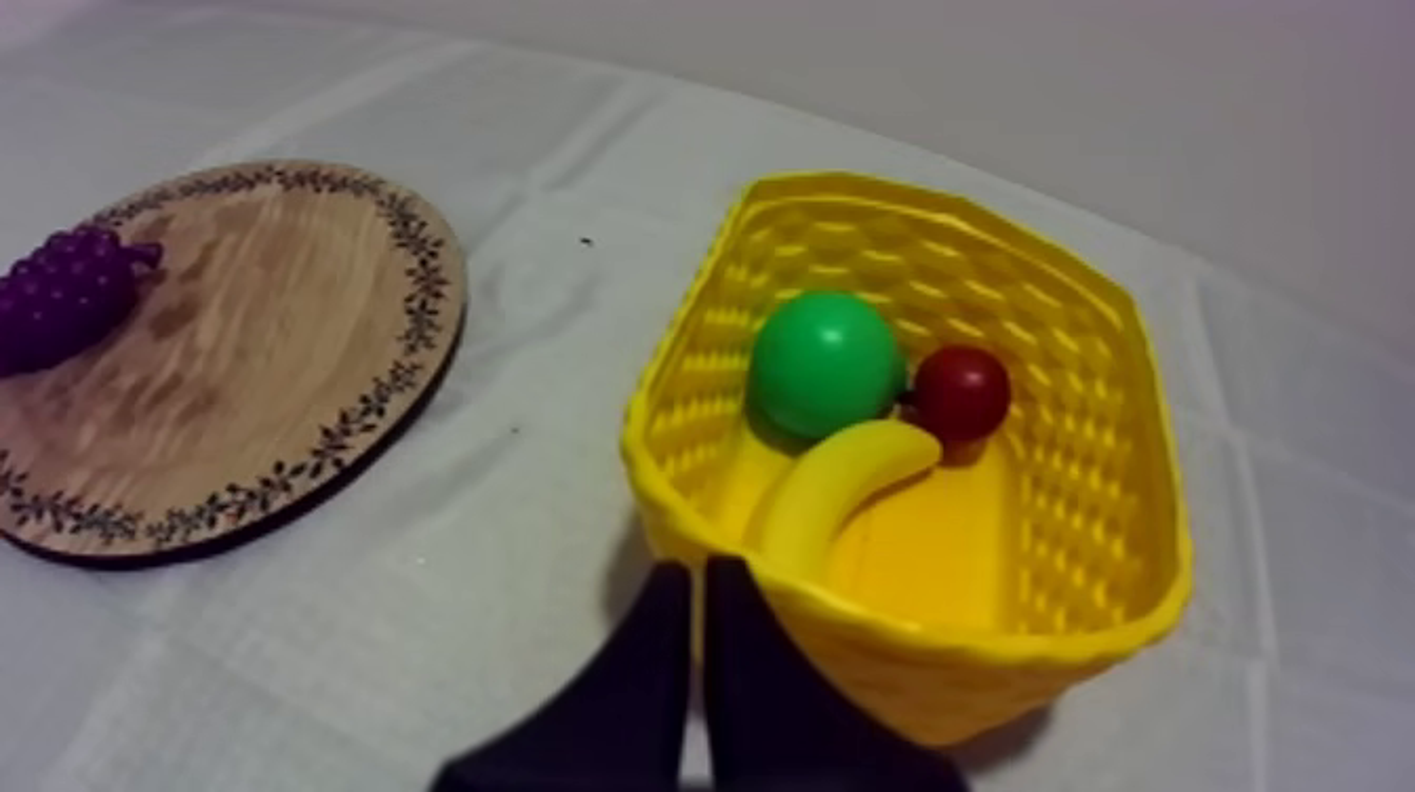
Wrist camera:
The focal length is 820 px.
How far into the scene is the small red fruit @ [961, 380], counting from the camera? 360 mm or so.
Measure the width of the small red fruit @ [961, 380] from the image. 45 mm wide.
What distance is the banana from the camera at? Looks like 342 mm.
Say how far the small red fruit @ [961, 380] is from the banana @ [877, 451]. Somewhere around 55 mm.
